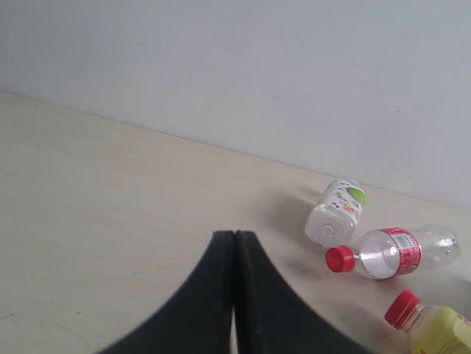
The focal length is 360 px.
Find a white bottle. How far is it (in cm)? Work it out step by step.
Pixel: (333, 220)
Endpoints: (317, 203), (357, 223)
Apparent size = √((357 − 317)² + (223 − 203)²) = 45 px
Actual size ≈ 5.7 cm
Depth = focal length × actual size / apparent size = 360 × 5.7 / 45 = 45.6 cm
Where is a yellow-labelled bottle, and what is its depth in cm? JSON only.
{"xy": [436, 330], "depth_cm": 36.1}
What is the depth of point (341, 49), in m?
0.637
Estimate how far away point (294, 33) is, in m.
0.619
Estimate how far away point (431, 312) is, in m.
0.379
